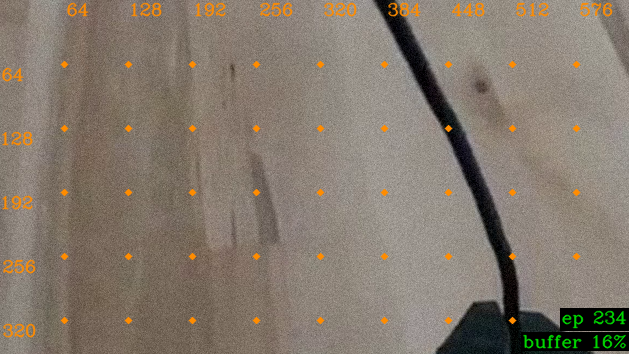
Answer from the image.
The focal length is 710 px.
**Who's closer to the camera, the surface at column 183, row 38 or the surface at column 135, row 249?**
surface at column 135, row 249

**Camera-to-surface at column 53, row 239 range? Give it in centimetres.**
18.1

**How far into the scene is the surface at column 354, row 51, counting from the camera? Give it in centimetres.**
21.8

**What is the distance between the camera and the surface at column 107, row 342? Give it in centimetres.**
16.6

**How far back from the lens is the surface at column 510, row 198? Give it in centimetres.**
18.8

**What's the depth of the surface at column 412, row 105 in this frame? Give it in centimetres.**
20.5

